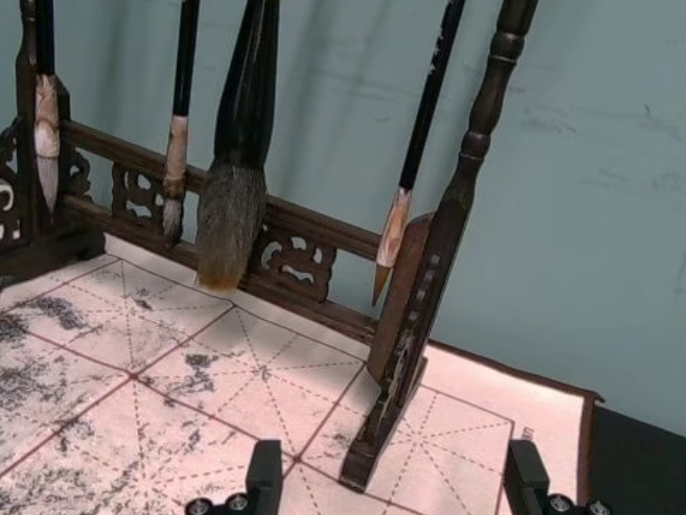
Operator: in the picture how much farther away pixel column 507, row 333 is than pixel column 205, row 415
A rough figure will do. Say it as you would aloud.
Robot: ten centimetres
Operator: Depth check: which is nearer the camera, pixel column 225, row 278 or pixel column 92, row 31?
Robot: pixel column 225, row 278
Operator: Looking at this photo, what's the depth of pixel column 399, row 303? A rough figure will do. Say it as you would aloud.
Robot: twenty-seven centimetres
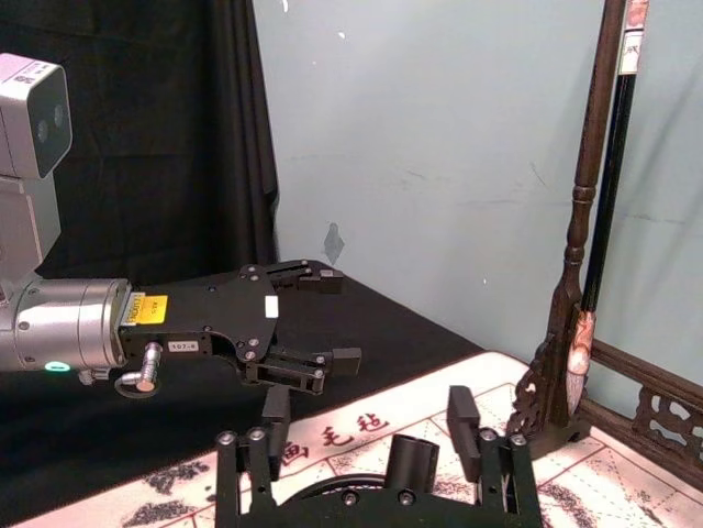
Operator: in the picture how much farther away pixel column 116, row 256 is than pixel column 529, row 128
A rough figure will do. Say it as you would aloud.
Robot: thirty-nine centimetres
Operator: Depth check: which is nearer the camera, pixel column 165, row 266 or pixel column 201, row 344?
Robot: pixel column 201, row 344
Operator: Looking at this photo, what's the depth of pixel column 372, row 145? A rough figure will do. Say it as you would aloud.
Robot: sixty-two centimetres
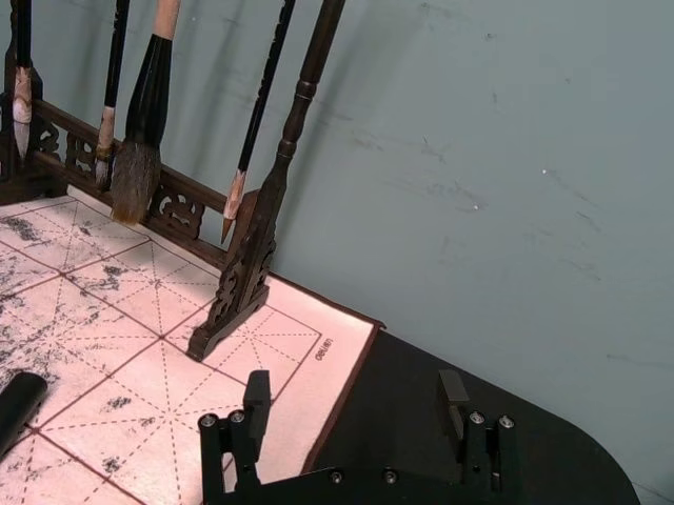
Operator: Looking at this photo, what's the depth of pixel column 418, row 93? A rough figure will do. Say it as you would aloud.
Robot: thirty-six centimetres
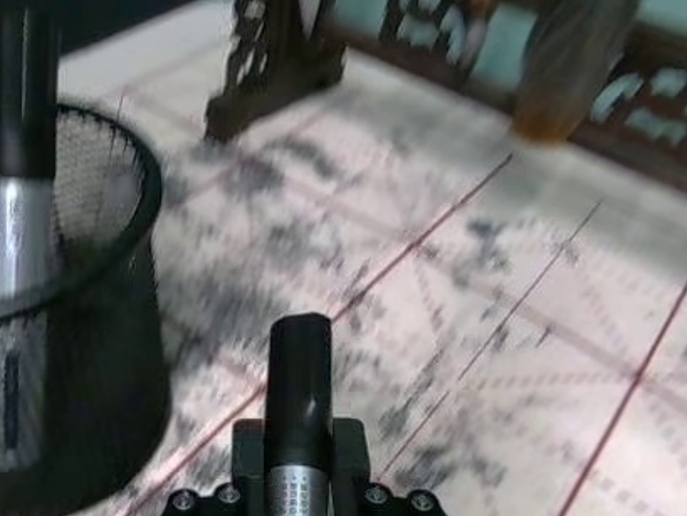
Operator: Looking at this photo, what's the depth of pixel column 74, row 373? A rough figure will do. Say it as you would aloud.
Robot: sixteen centimetres
